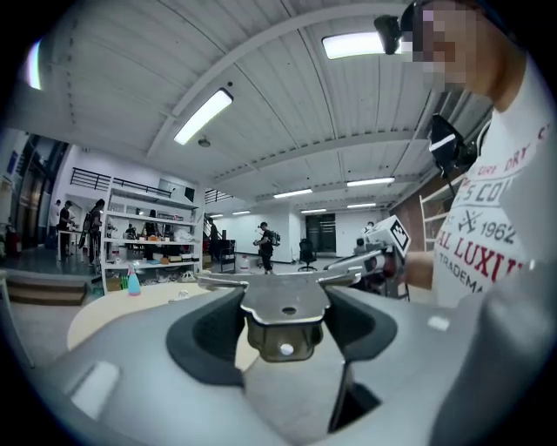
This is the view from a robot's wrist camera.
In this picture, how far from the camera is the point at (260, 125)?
179.6 centimetres.
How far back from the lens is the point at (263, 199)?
498.0 centimetres.
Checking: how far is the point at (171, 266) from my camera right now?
234.6 centimetres.
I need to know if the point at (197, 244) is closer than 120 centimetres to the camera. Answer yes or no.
No.
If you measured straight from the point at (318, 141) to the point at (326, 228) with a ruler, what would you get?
384.0 centimetres.
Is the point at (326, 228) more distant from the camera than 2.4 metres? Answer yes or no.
Yes.
